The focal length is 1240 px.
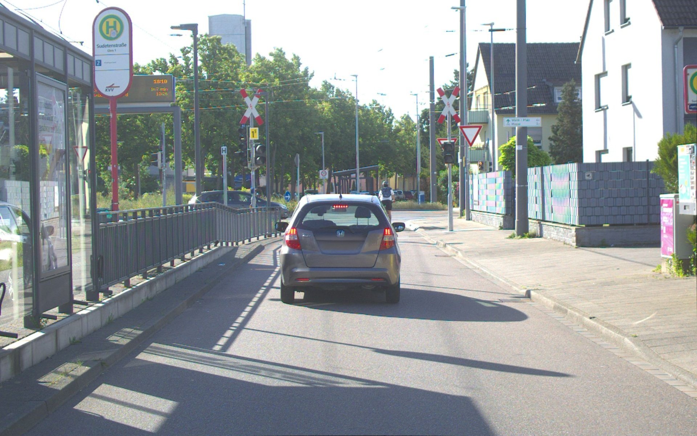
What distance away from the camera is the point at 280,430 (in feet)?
26.6

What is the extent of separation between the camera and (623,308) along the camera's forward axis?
15.4m

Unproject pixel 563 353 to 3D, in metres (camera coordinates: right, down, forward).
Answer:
(2.13, 1.36, 12.19)

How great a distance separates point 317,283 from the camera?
1626 cm

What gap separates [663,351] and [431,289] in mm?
8246

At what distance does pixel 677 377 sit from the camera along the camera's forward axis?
1069cm

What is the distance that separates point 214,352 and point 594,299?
650 cm

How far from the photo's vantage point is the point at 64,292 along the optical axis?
1193 centimetres

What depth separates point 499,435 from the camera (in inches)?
312

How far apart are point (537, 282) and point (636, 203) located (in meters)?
8.55

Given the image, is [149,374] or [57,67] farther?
[57,67]

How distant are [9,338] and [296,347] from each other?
10.6 feet

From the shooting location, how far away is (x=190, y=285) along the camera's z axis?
18.6m

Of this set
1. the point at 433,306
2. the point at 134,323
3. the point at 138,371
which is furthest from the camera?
the point at 433,306

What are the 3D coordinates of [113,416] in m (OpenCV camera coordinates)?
(-1.61, 1.40, 8.62)

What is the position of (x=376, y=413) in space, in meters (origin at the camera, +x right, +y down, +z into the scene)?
(0.22, 1.41, 8.82)

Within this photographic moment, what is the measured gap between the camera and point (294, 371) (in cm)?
1080

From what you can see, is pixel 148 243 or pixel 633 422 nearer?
pixel 633 422

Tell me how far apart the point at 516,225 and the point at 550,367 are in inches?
1168

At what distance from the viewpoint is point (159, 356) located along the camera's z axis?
11760 mm

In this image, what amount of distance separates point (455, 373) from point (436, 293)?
8.39 meters

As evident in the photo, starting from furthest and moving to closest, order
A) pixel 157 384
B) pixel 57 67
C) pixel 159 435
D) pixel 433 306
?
pixel 433 306 → pixel 57 67 → pixel 157 384 → pixel 159 435
